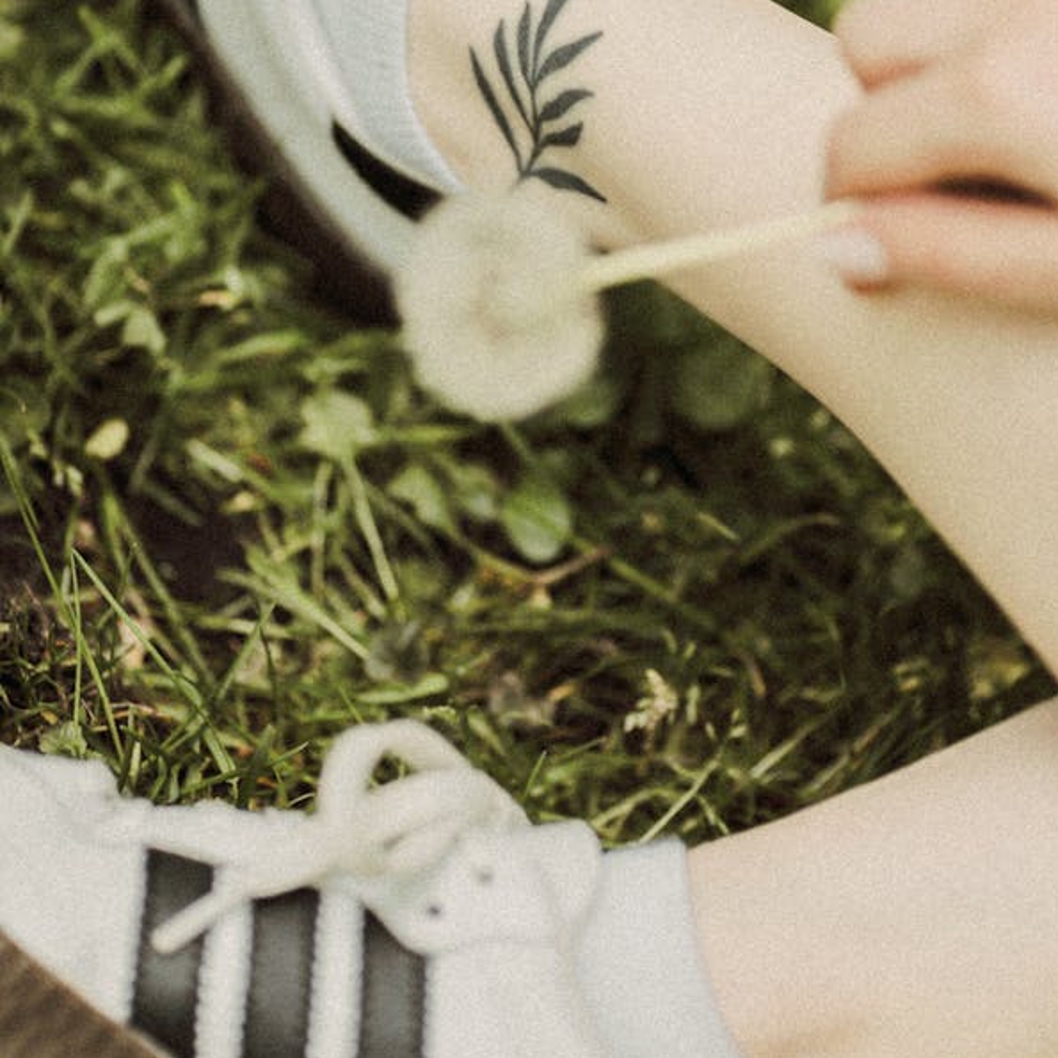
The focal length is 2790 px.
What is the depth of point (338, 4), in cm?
59.4
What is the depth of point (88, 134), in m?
0.655
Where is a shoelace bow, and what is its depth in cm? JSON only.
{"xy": [352, 824], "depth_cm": 51.3}
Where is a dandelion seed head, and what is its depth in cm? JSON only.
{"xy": [498, 304], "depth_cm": 54.6}
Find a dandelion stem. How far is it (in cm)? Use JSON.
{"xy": [710, 246], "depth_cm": 49.2}
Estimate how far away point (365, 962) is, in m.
0.511
